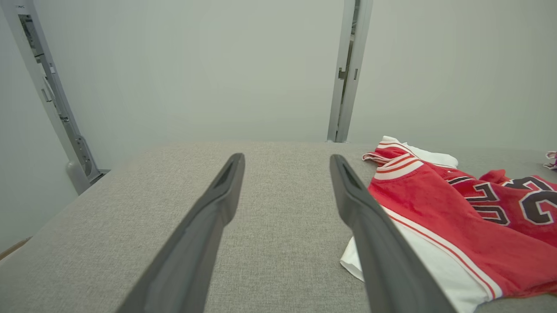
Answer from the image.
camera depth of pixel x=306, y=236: 25.0 cm
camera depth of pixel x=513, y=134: 79.2 cm
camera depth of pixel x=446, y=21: 61.8 cm
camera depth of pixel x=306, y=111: 75.9 cm
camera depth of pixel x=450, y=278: 19.3 cm
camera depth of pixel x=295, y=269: 21.7 cm
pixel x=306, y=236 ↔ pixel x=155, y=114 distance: 74.3 cm
